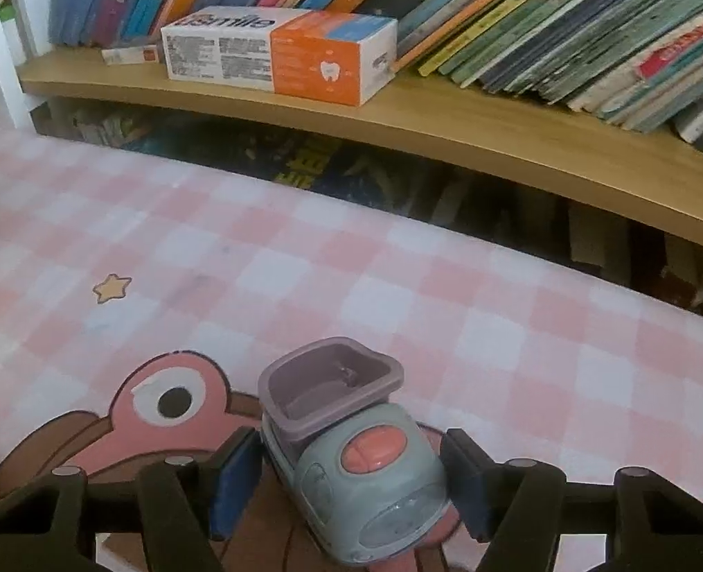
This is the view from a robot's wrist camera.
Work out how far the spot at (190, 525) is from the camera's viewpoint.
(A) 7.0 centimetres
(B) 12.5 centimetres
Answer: A
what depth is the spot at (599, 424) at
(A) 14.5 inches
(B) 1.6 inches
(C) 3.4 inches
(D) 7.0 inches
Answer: D
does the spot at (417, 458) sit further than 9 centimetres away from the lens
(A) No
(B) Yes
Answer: B
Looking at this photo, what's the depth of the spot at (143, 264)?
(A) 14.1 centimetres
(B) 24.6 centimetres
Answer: B
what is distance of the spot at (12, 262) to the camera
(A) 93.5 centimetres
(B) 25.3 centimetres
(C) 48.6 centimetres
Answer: B
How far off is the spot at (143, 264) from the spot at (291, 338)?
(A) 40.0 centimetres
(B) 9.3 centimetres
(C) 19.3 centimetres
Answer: B
